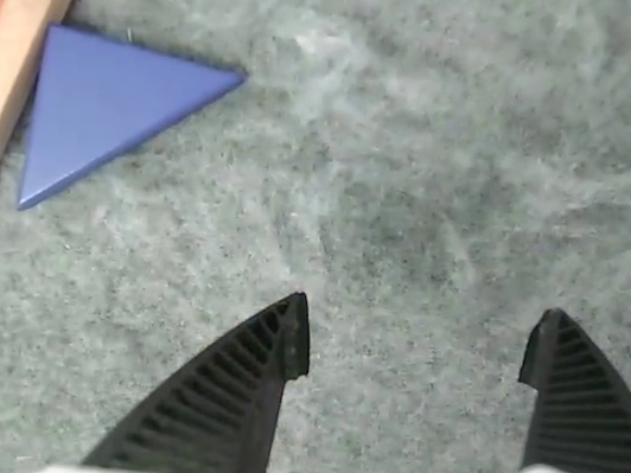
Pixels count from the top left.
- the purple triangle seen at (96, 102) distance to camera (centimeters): 13.7
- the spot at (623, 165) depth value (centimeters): 14.4
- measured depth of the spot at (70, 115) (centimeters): 13.7
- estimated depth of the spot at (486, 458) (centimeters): 16.6
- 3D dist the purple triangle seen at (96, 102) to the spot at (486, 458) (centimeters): 15.2
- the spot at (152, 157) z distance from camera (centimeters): 14.8
